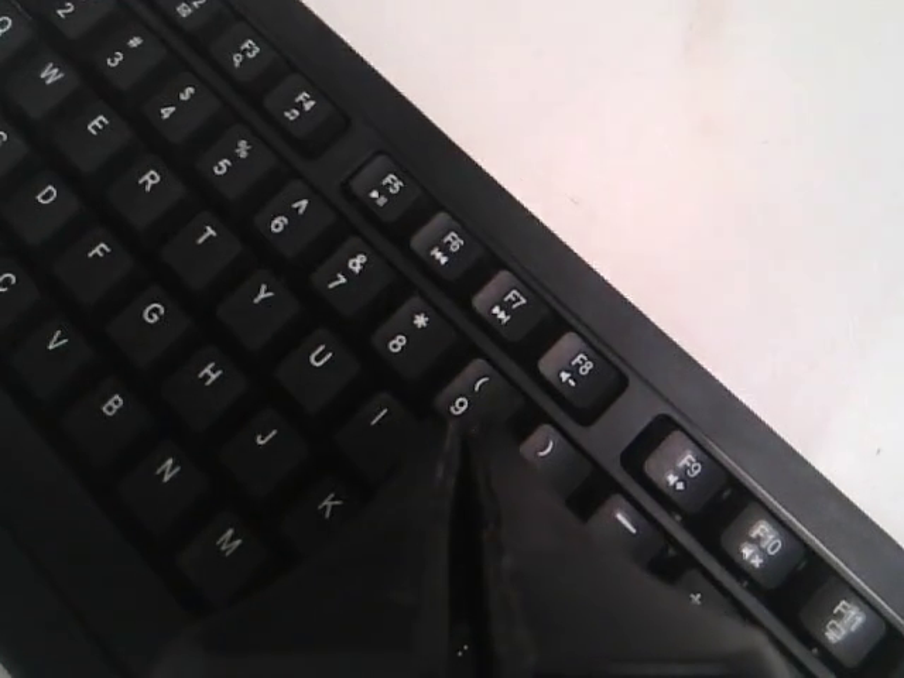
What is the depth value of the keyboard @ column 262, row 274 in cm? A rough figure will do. 15 centimetres
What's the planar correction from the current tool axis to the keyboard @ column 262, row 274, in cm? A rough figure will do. 4 centimetres left / 3 centimetres up
